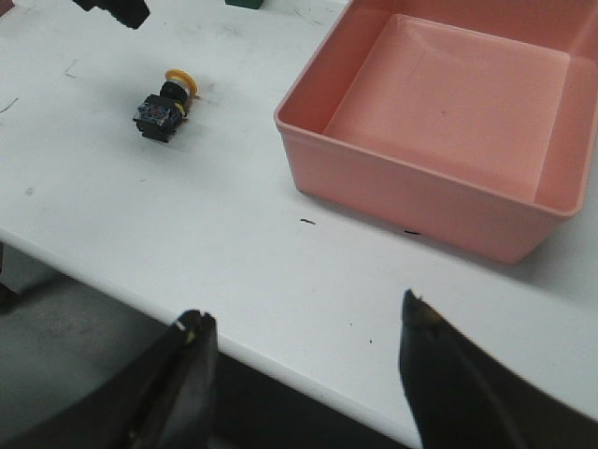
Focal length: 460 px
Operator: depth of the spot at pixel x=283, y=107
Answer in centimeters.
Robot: Looks like 38.5 cm.
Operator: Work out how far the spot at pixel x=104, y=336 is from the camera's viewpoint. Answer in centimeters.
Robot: About 117.6 cm.
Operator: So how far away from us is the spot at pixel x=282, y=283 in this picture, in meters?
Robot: About 0.406 m from the camera.
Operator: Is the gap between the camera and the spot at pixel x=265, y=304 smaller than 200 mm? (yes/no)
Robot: no
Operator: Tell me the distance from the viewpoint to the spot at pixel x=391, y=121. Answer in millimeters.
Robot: Its depth is about 497 mm.
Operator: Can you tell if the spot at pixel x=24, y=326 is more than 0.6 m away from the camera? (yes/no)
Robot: yes
